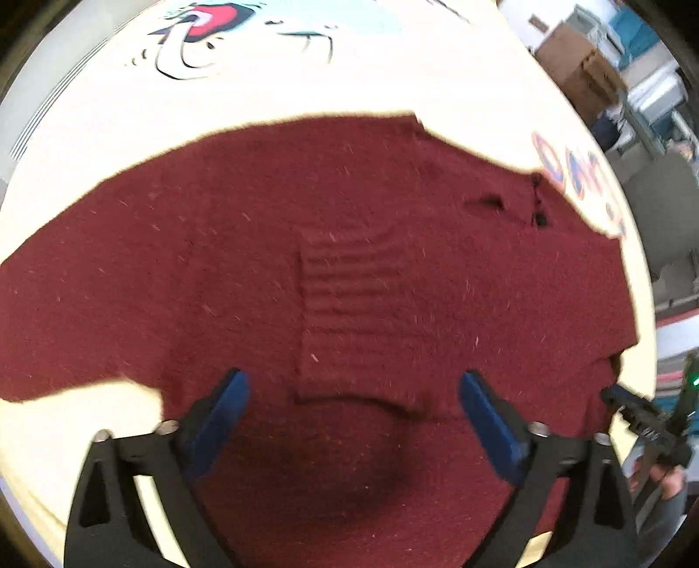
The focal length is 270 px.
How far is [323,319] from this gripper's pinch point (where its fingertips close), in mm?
29

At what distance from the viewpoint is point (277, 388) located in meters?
0.13

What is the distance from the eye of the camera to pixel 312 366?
13.9 centimetres

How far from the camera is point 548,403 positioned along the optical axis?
0.561 ft

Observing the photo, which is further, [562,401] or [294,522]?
[562,401]

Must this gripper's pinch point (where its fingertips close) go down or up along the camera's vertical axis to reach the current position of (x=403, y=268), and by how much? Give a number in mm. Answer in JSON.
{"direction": "up", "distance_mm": 50}

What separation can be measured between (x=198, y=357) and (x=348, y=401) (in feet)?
0.28

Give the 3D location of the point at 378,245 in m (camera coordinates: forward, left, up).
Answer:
(0.159, -0.017, 0.029)

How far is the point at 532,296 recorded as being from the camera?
0.599 feet

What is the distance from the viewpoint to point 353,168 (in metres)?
0.16

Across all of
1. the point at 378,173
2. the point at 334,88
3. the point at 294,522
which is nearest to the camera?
the point at 294,522

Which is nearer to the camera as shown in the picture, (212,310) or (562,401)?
(212,310)

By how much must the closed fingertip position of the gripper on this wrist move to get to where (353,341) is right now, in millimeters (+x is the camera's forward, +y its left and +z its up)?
(16, -2, 9)

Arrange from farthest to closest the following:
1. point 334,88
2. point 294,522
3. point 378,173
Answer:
point 334,88, point 378,173, point 294,522

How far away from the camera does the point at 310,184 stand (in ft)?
0.51

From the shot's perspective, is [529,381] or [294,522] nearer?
[294,522]

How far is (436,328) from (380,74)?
0.27 metres

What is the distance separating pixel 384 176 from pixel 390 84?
0.15 meters

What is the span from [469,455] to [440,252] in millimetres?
140

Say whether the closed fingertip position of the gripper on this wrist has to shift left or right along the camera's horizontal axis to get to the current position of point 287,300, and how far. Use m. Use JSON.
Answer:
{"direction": "left", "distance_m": 0.033}

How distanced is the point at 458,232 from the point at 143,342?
213mm

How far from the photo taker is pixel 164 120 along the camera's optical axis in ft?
0.52

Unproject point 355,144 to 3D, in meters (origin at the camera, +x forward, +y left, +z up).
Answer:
(0.167, -0.004, 0.104)

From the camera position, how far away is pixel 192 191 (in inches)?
5.52

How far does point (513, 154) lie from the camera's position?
0.23 metres

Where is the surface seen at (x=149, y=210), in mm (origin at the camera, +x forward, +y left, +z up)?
(133, 130, 55)

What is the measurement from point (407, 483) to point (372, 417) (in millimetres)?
54
